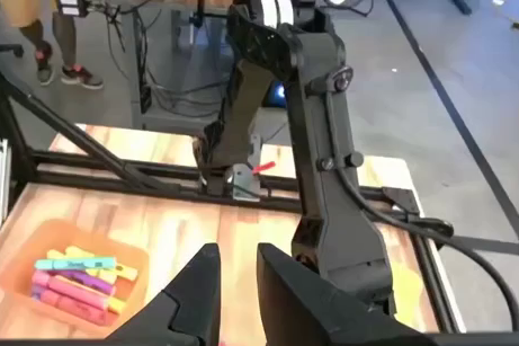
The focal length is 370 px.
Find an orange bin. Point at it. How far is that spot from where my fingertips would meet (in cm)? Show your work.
Where the fingertips would meet: pixel (244, 262), depth ≈ 10.9 cm
Orange bin: pixel (57, 234), depth ≈ 58.6 cm
Forward = object depth − fingertip depth = 58.6 − 10.9 = 47.7 cm
Right of the fingertips ≈ -25.2 cm
Down from the fingertips ≈ 3.8 cm
Straight-line distance = √(forward² + right² + down²) = √(47.7² + (-25.2)² + 3.8²) = 54.1 cm
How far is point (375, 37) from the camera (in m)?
3.16
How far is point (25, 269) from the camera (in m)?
0.55
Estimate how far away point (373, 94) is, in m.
2.57
